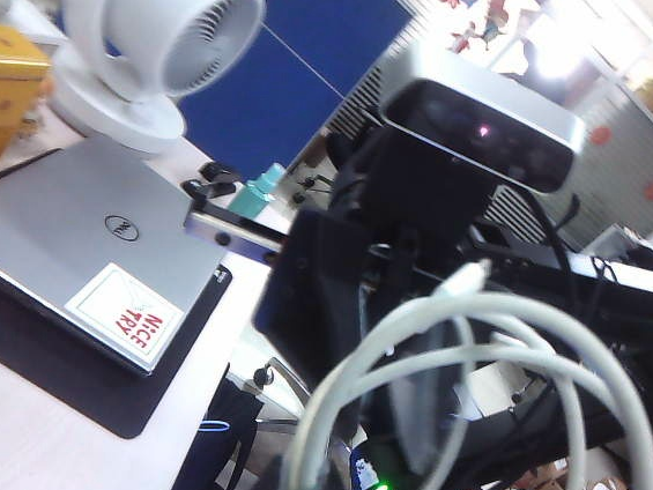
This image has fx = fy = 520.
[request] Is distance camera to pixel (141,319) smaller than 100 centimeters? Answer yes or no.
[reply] yes
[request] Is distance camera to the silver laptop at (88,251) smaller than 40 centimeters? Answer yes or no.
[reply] no
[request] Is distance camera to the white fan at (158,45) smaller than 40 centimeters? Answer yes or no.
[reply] no
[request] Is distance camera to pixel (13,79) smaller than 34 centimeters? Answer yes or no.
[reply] no
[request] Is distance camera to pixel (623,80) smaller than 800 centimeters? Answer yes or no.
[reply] yes
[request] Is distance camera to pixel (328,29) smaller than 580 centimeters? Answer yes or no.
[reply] yes
